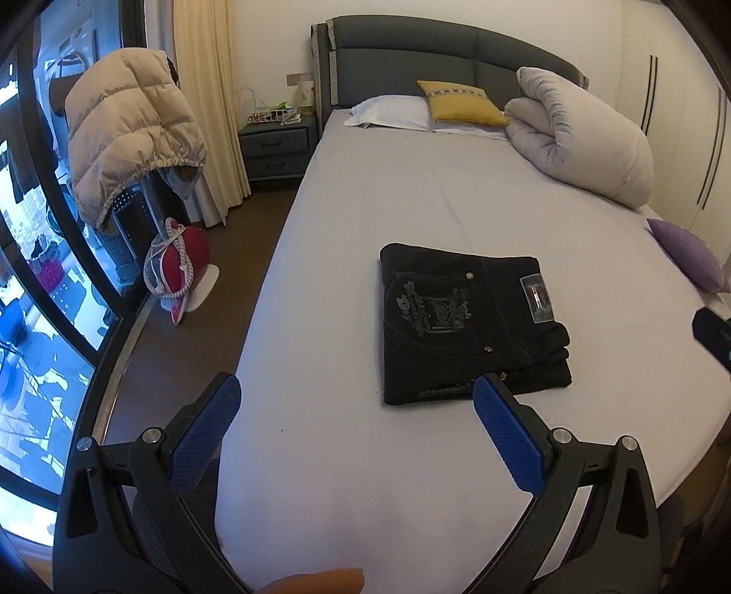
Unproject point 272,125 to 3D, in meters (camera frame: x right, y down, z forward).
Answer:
(-0.479, -0.965, 1.315)

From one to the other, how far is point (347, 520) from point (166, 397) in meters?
1.024

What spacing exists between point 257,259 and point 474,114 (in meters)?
1.228

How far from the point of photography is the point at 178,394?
871 millimetres

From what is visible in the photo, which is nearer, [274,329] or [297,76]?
[274,329]

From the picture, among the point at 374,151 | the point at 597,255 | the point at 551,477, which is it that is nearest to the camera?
the point at 551,477

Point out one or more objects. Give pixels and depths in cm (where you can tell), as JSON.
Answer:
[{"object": "beige puffer jacket", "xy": [133, 133]}, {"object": "red iron", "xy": [183, 265], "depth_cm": 103.6}, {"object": "pale bed sheet", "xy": [366, 220], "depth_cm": 47.2}, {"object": "black jeans", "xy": [466, 325], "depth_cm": 29.0}]

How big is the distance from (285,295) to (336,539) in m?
0.278

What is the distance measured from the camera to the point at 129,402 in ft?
2.692

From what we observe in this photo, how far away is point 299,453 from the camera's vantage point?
8.37 inches

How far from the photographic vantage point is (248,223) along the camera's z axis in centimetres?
156.8

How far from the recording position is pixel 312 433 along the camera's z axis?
0.226 meters

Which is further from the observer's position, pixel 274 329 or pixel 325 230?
pixel 325 230

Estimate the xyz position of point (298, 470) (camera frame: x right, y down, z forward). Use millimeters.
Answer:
(-50, 142, 201)

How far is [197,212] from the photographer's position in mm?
1378

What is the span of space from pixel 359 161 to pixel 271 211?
1.119 m

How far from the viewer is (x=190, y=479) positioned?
5.9 cm

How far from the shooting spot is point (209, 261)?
1.326m
